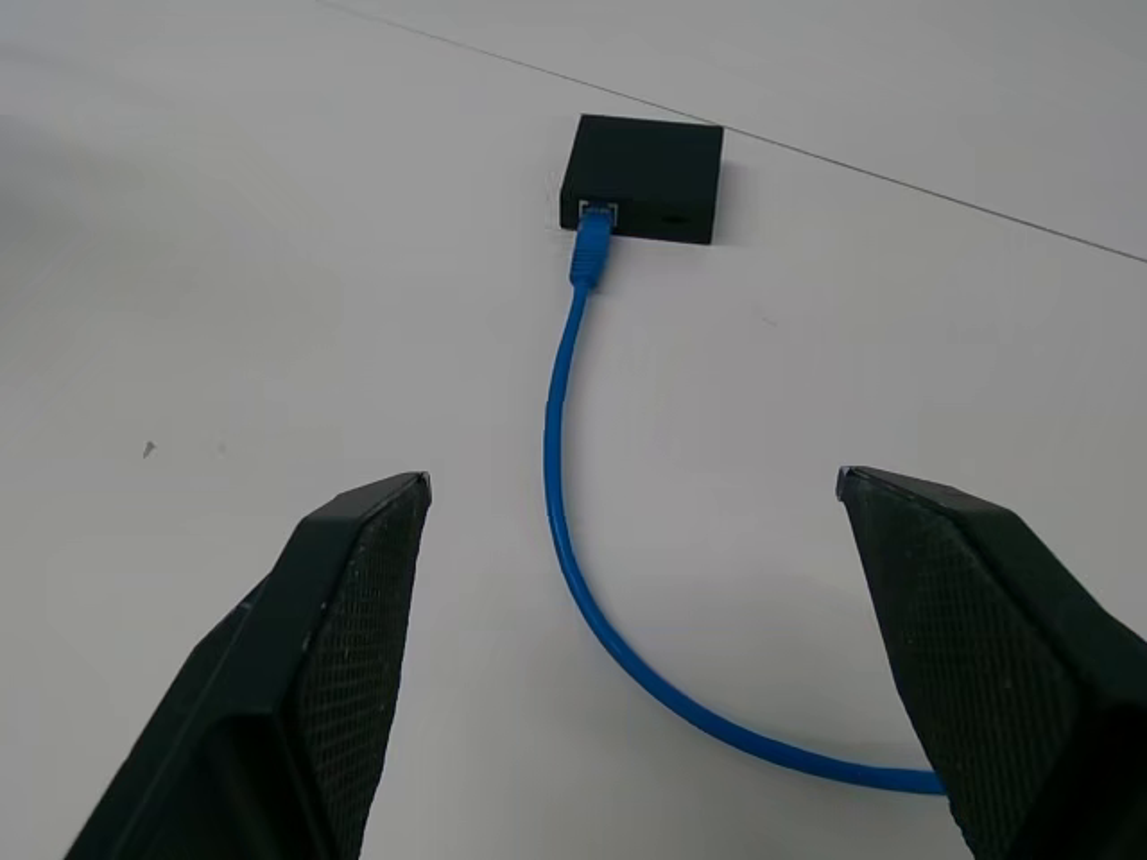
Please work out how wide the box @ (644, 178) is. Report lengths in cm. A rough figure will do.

6

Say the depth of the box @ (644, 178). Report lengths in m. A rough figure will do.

0.27

